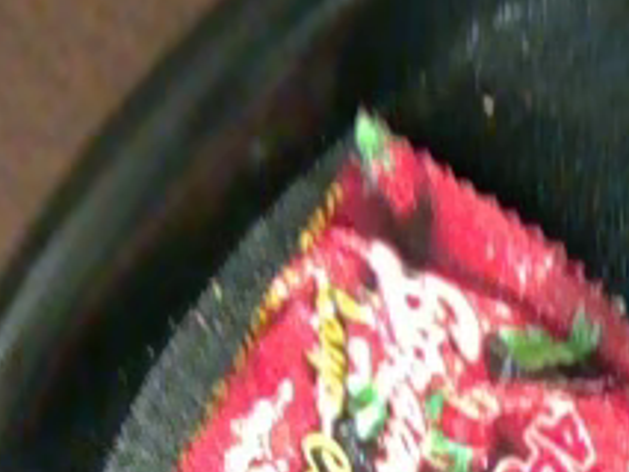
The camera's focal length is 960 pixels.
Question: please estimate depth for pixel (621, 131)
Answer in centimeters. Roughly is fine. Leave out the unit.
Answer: 11

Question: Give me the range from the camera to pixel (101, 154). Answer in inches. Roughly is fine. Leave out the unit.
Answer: 5

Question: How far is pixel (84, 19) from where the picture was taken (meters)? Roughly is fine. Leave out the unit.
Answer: 0.14

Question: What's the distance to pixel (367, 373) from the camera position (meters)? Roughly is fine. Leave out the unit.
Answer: 0.11

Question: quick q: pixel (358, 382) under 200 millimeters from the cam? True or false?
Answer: true

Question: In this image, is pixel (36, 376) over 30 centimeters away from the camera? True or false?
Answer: false

